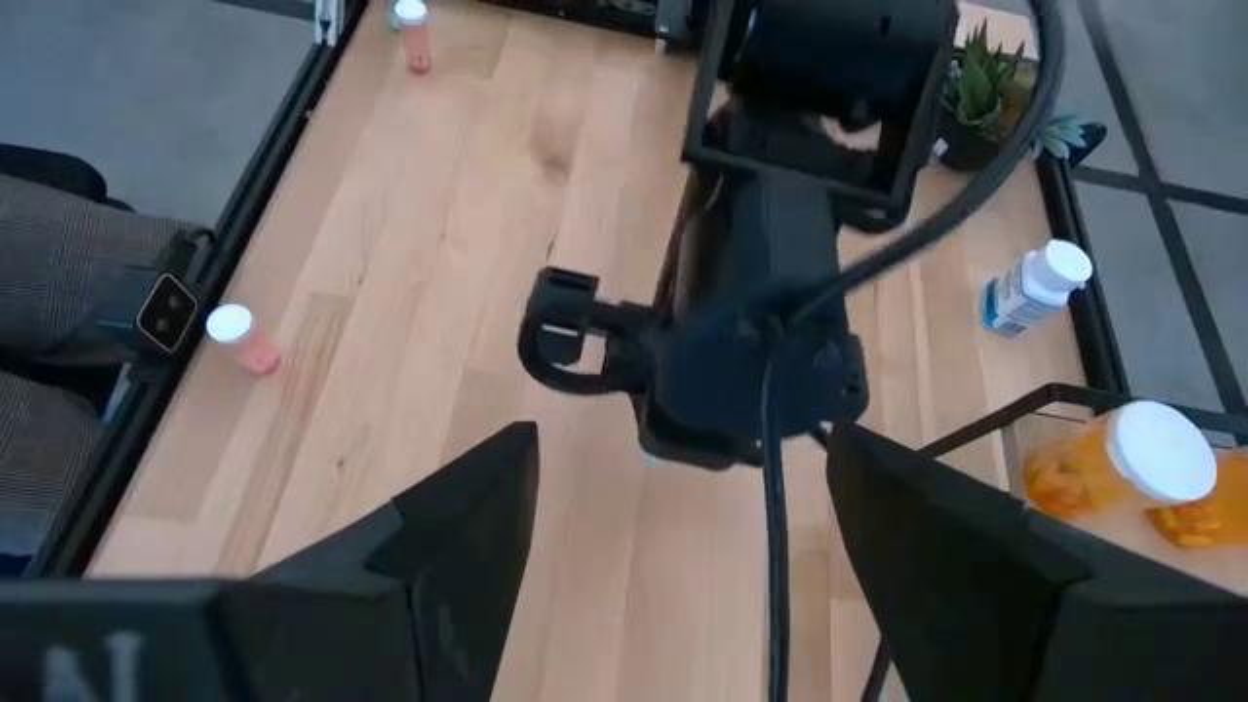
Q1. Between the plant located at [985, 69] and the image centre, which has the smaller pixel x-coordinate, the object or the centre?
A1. The centre.

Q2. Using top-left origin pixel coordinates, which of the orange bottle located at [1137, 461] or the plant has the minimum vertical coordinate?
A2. The plant.

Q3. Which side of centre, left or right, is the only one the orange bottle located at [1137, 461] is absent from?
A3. Left.

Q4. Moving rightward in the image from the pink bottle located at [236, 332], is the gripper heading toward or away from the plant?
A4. Toward.

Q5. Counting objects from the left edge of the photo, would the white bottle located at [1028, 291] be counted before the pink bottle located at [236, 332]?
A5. No.

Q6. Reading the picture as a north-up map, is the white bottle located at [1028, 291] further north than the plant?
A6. No.

